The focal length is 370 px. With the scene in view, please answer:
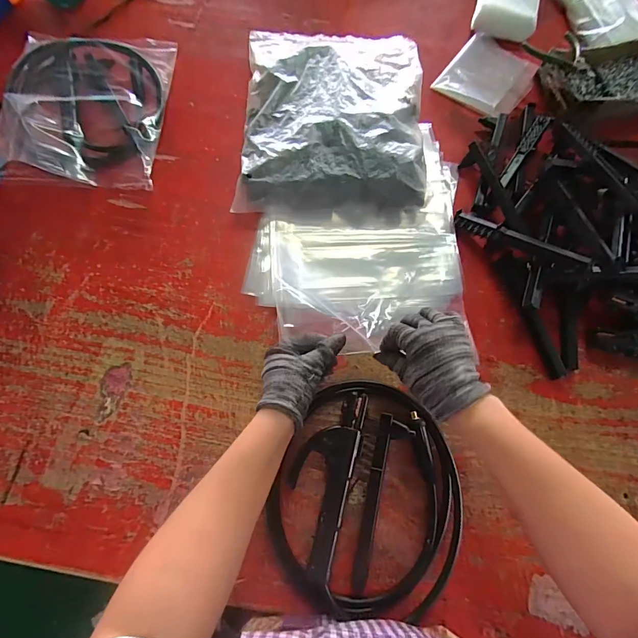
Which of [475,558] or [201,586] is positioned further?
[475,558]

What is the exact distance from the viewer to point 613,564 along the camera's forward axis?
27.4 cm

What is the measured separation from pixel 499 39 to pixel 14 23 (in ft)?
2.994

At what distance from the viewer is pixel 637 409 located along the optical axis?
47.4 centimetres

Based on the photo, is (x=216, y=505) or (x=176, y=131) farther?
(x=176, y=131)

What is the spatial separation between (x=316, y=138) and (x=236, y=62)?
10.66 inches

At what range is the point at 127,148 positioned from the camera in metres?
0.583

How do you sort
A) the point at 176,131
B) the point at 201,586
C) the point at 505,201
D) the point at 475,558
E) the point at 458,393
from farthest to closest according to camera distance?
the point at 176,131 → the point at 505,201 → the point at 475,558 → the point at 458,393 → the point at 201,586

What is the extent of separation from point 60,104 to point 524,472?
814 mm

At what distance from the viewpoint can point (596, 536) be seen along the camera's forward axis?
0.284m

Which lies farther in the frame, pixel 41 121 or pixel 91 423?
pixel 41 121

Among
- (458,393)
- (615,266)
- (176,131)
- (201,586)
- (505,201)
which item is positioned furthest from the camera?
(176,131)

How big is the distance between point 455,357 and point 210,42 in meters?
0.706

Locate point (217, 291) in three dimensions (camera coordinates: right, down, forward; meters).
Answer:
(-0.142, -0.039, 0.521)

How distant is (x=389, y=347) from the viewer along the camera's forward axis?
0.413 meters

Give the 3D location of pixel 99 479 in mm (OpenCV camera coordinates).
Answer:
(-256, 187, 435)

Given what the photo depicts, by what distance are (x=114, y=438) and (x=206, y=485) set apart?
0.197 meters

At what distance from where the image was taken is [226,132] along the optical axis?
0.618 meters

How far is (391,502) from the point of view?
17.20 inches

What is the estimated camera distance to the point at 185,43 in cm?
67.6

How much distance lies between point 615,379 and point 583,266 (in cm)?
15.7

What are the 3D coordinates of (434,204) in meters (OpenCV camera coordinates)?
(0.175, -0.173, 0.567)

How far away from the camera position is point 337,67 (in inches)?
23.55
